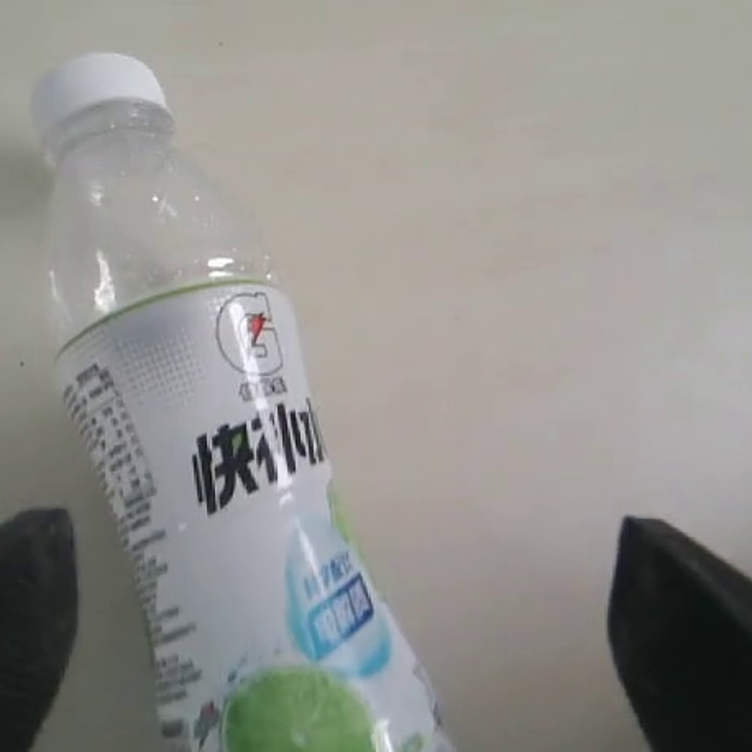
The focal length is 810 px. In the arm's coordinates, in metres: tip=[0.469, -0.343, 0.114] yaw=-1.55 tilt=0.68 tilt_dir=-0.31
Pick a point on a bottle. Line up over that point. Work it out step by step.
Bottle: pixel (293, 683)
Going straight down, the gripper lands at: (273, 575)
Offset right in the image ≈ 0.005 m
Offset up in the image ≈ -0.022 m
Image right, in the arm's axes = (cos(yaw), sin(yaw)) = (cos(-1.55), sin(-1.55)) = (0.021, -1.000)
Image up, in the arm's axes = (-sin(yaw), cos(yaw)) = (1.000, 0.021)
Move = offset right · image right + offset up · image up = 0.005 · (0.021, -1.000) + (-0.022) · (1.000, 0.021) = (-0.022, -0.005) m
Goal = tip + move = (0.469, -0.343) + (-0.022, -0.005) = (0.447, -0.348) m
Length of the move = √((-0.022)² + (-0.005)²) = 0.023 m
Lined up before the move (within 0.02 m)? 0.023 ≥ 0.02, so no
